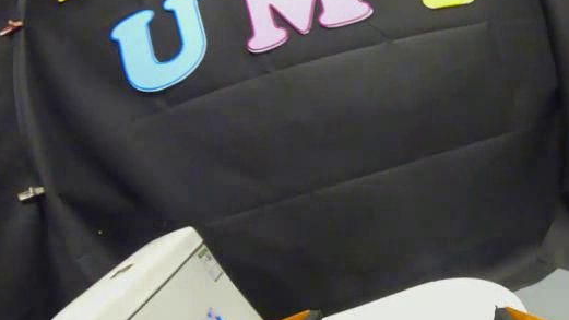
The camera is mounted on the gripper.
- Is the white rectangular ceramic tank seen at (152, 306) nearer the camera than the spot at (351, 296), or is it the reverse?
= white rectangular ceramic tank seen at (152, 306)
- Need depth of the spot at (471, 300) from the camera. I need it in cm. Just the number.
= 43.4
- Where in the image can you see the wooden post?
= not in this picture
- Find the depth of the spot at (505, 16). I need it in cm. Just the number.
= 85.0
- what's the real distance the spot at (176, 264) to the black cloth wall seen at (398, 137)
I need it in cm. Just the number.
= 68.5
